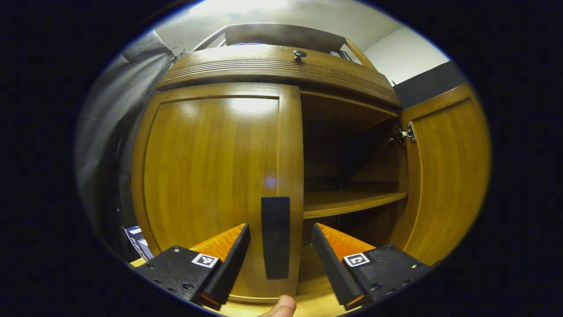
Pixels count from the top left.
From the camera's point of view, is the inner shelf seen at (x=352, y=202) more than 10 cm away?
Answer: Yes
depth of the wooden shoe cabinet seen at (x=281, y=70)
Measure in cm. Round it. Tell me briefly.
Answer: 19 cm.
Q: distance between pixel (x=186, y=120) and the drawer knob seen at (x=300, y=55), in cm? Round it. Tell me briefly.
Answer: roughly 23 cm
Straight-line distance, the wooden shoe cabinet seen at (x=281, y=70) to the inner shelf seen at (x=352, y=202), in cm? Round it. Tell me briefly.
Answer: Roughly 30 cm.
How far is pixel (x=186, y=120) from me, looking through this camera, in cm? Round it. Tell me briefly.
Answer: Maybe 16 cm.
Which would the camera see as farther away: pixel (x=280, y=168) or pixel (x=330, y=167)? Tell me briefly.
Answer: Pixel (x=330, y=167) is deeper.
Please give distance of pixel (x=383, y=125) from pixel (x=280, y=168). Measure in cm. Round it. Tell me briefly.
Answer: Estimated: 34 cm.
